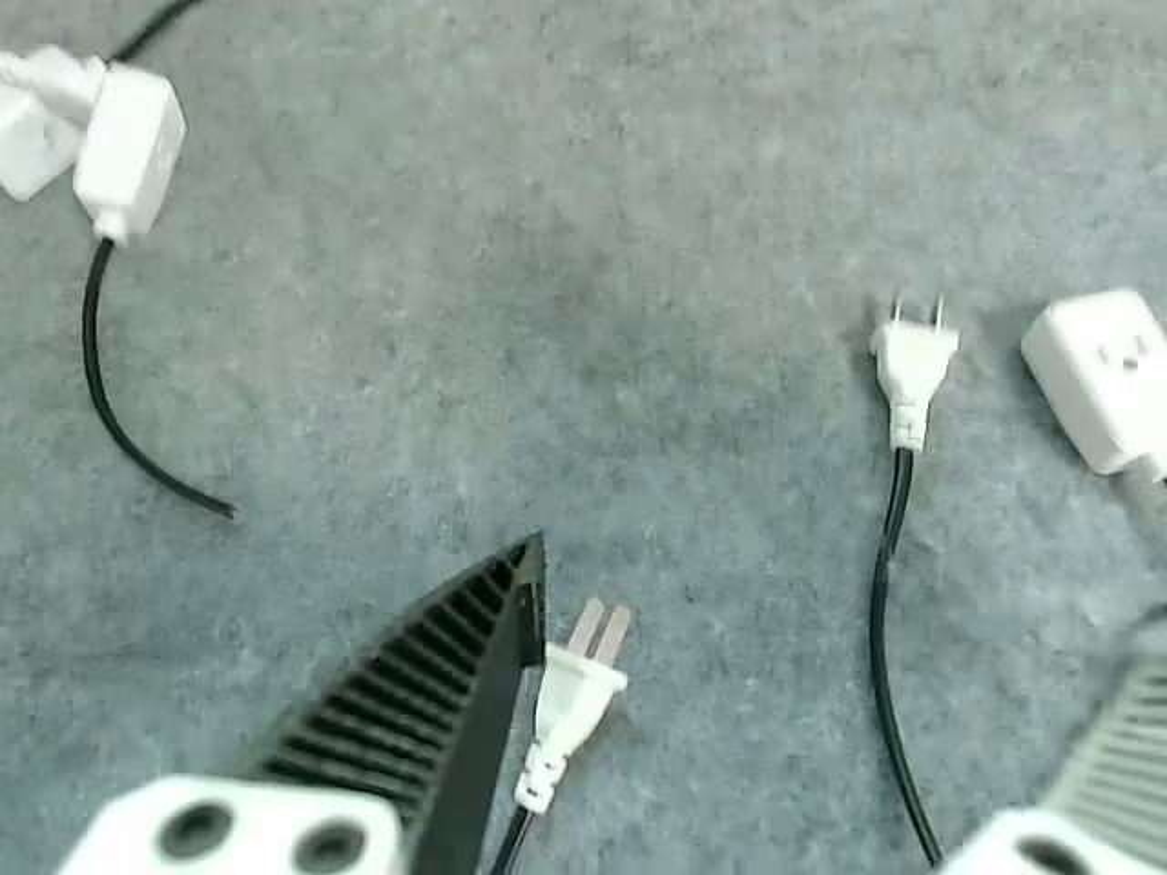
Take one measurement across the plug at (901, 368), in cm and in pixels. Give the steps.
True span ≈ 1.9 cm
Edges: (878, 360), (940, 382)
Apparent span = √((940 − 878)² + (382 − 360)²) = 66 px
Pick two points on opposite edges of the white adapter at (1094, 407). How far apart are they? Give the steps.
True span ≈ 5.2 cm
Edges: (1094, 294), (1094, 469)
Apparent span = 469 − 294 = 175 px
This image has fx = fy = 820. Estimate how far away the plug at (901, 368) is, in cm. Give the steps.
Depth = focal length × true span ÷ apparent span = 820 × 1.9 ÷ 66 = 23.6 cm
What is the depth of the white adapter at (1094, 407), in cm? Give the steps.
Depth = focal length × true span ÷ apparent span = 820 × 5.2 ÷ 175 = 24.4 cm
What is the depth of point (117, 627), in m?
0.232
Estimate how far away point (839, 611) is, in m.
0.226
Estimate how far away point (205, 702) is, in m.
0.222
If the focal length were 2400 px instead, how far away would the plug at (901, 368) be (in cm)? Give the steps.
Depth = focal length × true span ÷ apparent span = 2400 × 1.9 ÷ 66 = 69.1 cm
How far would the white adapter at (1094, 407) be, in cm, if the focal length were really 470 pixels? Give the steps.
Depth = focal length × true span ÷ apparent span = 470 × 5.2 ÷ 175 = 14.0 cm
